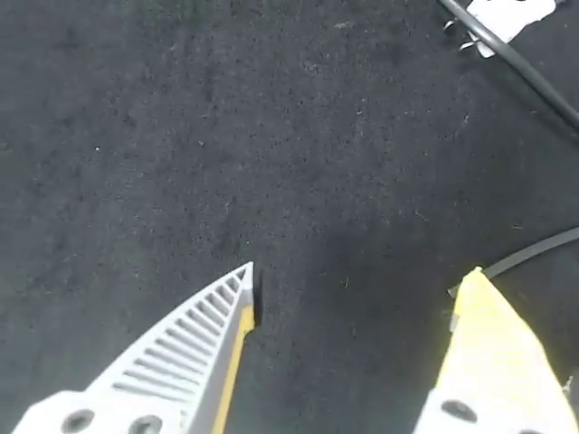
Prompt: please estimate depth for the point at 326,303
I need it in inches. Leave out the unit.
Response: 6.8

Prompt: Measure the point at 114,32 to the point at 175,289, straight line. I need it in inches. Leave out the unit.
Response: 4.6

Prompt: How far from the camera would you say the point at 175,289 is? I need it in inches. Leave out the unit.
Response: 6.8

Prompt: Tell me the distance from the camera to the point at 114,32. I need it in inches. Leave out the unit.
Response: 7.1

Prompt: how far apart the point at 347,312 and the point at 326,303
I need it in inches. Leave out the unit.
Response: 0.4

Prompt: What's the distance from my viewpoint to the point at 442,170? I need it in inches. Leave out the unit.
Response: 7.1

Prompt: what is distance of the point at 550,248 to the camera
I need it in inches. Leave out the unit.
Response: 7.0

